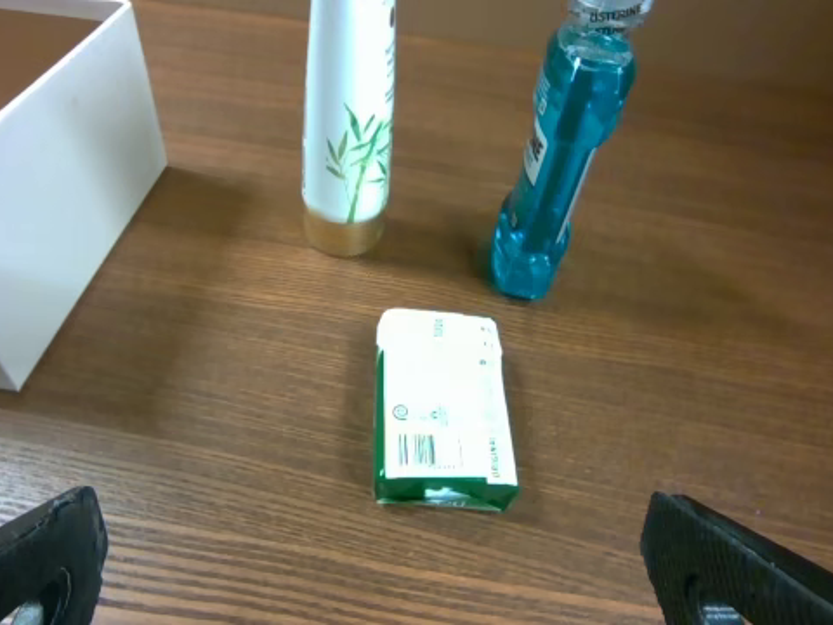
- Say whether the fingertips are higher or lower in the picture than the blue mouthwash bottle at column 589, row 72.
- In the picture, the fingertips appear lower than the blue mouthwash bottle at column 589, row 72.
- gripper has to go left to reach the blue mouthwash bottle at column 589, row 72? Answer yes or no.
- No.
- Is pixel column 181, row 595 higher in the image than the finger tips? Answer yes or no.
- No.
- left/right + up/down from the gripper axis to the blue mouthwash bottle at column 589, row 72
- Move the gripper 0.080 m right and 0.065 m up.
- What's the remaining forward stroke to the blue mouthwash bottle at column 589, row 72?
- 0.176 m from the fingertips.
